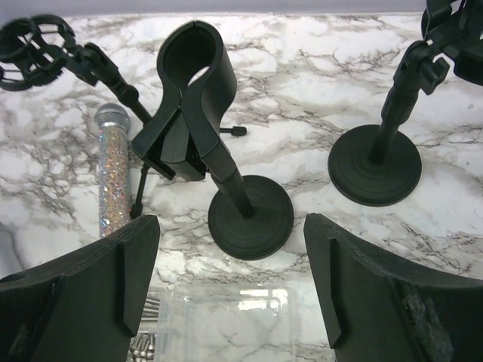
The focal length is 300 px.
The depth at the stand near column 374, row 161 is 35.7 cm.
To grasp the stand near column 374, row 161, the jaws have to slide right.
Relative to the gripper, the mic near column 111, row 117 is on the left.
The along-axis distance from the fingertips to the mic near column 111, row 117 works out to 27.8 cm.
